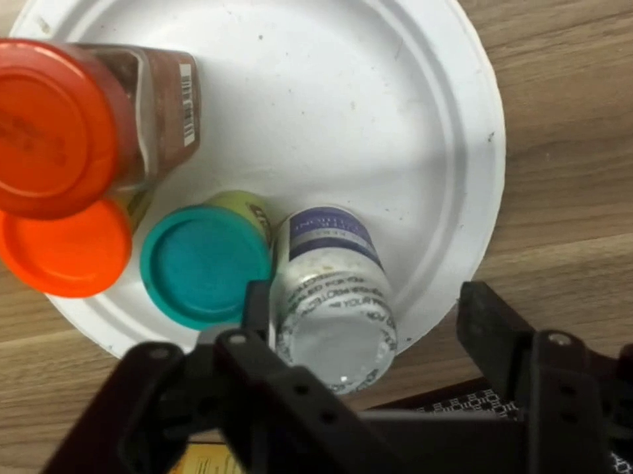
Give the 3D distance separating the round white plate @ (315, 99) and the purple-labelled bottle @ (331, 282).
Answer: Straight line: 91 mm.
how about the teal-lidded tub @ (206, 266), is it farther than 90 mm from the camera
Write 1 for yes and 0 for no.
Answer: 1
Estimate the camera's range to the spot at pixel (262, 62).
Answer: That's 205 mm.
Say the depth of the purple-labelled bottle @ (331, 282).
Answer: The purple-labelled bottle @ (331, 282) sits about 159 mm away.
I'd like to know the distance between the teal-lidded tub @ (206, 266) and the spot at pixel (262, 62).
Answer: Approximately 91 mm.
Straight-line distance, the spot at pixel (337, 131) to the spot at pixel (181, 299)?
Answer: About 99 mm, straight-line.
Give the depth of the round white plate @ (315, 99) relative to the camera.
Answer: 211 mm from the camera.
